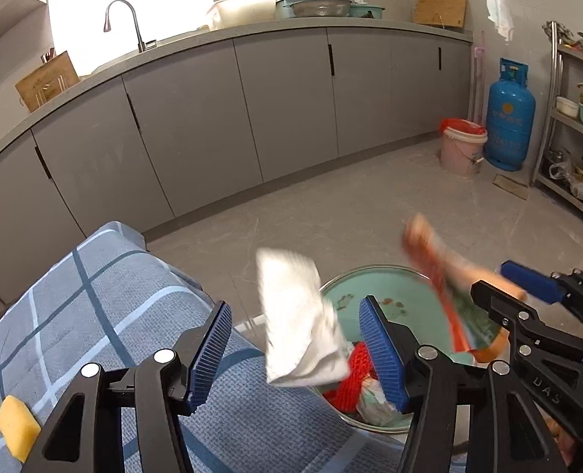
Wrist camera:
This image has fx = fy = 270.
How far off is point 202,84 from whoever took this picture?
Approx. 32.6 in
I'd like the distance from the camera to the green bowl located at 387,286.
Approx. 14.3 in
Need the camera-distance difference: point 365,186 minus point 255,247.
Approx. 7.9 in
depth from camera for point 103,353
Approx. 7.3 in
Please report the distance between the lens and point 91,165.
Approx. 30.9 in
